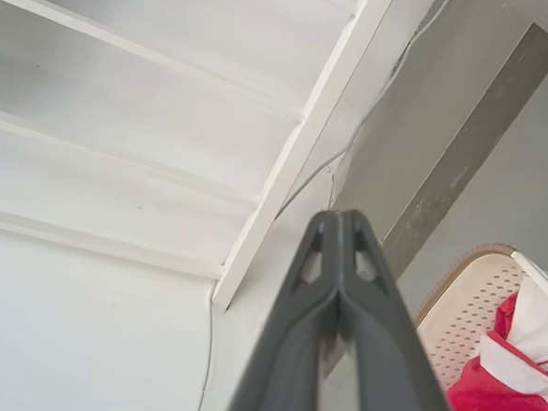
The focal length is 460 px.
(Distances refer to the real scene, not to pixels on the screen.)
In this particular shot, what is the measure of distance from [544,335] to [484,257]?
0.323 ft

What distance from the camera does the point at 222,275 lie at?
37.86 inches

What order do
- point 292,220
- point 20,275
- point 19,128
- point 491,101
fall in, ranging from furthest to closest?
point 292,220 → point 20,275 → point 19,128 → point 491,101

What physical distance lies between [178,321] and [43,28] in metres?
0.63

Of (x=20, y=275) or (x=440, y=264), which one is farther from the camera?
(x=20, y=275)

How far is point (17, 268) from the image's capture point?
879 millimetres

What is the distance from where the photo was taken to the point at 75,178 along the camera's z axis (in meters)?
0.94

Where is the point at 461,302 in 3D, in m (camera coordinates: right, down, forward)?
(0.217, 0.112, 0.511)

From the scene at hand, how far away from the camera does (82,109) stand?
0.97 meters

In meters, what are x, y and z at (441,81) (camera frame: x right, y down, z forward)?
(0.287, -0.213, 0.746)

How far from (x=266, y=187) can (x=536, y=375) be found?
54.3 centimetres

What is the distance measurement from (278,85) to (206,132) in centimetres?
19.2

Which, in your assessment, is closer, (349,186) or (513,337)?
(513,337)

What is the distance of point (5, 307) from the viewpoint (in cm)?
86.5

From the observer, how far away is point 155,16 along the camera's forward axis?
0.91 metres

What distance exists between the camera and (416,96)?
0.81 m

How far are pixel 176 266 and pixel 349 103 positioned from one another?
19.93 inches

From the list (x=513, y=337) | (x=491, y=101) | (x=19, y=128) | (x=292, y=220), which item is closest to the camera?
(x=513, y=337)

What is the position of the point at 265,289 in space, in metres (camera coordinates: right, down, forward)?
(-0.016, 0.187, 1.045)

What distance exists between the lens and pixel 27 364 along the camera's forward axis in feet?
2.84

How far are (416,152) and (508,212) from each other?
19.4 cm

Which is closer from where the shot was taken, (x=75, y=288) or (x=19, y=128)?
(x=19, y=128)

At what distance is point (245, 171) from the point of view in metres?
1.10
